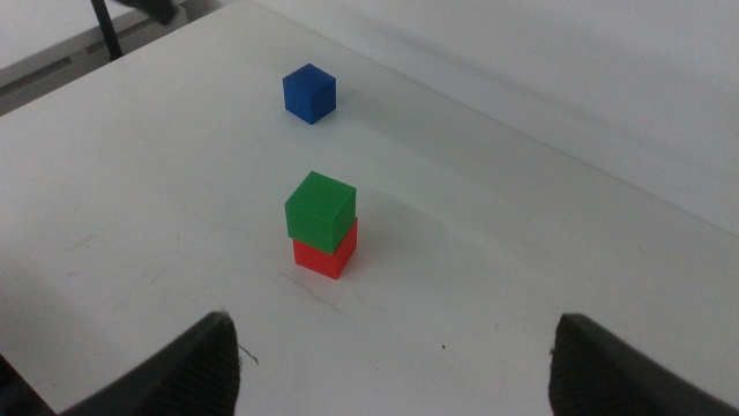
- What's the depth to the blue cube located at x=308, y=84 (millimeters)? No need to be exact.
= 695
- What's the depth to the green cube located at x=321, y=202 (millimeters)? No need to be exact.
= 491
- What's the depth to the thin dark pole (millimeters)? No need to be exact.
= 777
- how wide would u say the green cube located at x=321, y=202 is
(in millimeters) No need to be exact.
= 70
